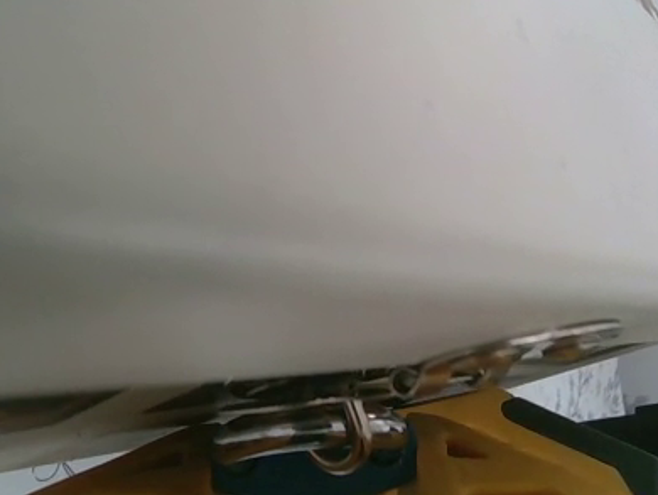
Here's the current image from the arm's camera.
Question: Depth-wise, which is further back, the spot at pixel (x=466, y=293) or the spot at pixel (x=441, y=375)?
Answer: the spot at pixel (x=441, y=375)

Question: Work out which of the spot at pixel (x=493, y=198) and the spot at pixel (x=571, y=409) is closer to the camera.
Answer: the spot at pixel (x=493, y=198)

Question: So is the spot at pixel (x=620, y=293) further from the camera than 4.5 in, would you say? Write 1 for yes and 0 for no.
Answer: 0

Question: How much distance lies between the spot at pixel (x=252, y=462) and the spot at pixel (x=620, y=293), point to point? Give it in inches.
Answer: roughly 1.9 in

Question: does the camera sit more than 2 in from the spot at pixel (x=547, y=233)
Write 1 for yes and 0 for no.
Answer: 1

Question: What distance is the spot at pixel (x=252, y=462) from the camera at? Give it in inches.
Answer: roughly 3.2 in

